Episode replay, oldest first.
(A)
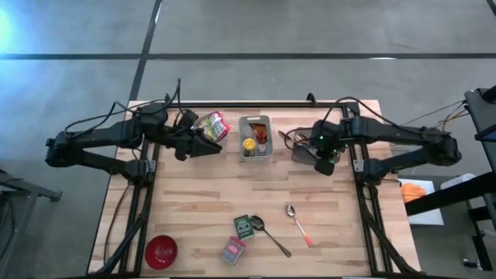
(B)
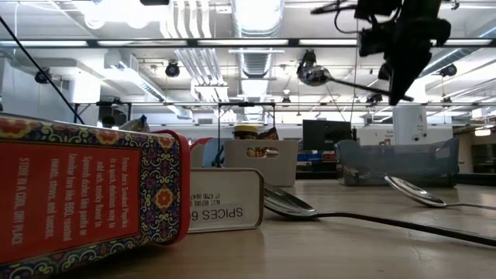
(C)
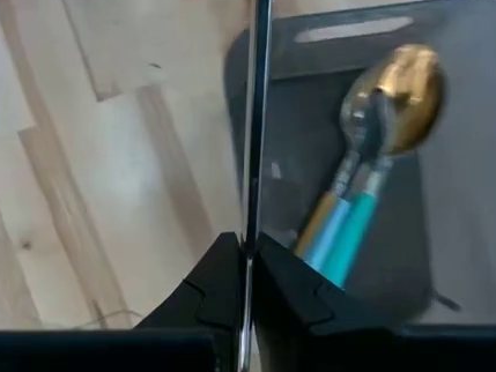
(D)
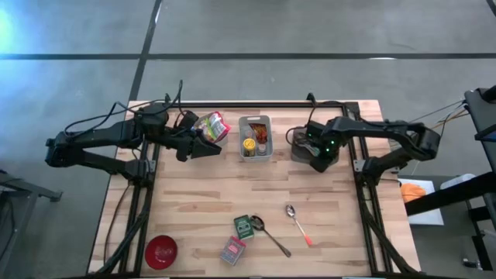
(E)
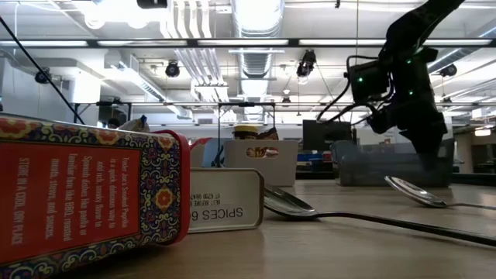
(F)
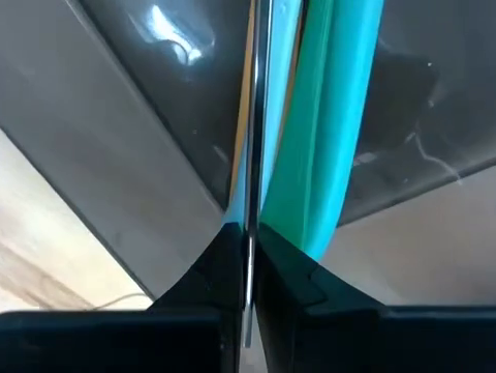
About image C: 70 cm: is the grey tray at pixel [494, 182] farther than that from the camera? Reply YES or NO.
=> NO
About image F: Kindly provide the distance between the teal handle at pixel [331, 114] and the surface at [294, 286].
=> Around 6.0 cm.
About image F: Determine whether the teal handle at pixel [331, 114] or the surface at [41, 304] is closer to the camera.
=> It looks like the teal handle at pixel [331, 114] is nearer.
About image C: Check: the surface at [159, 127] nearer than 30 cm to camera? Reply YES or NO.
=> YES
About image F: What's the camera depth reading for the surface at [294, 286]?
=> It's roughly 6.7 cm from the lens.
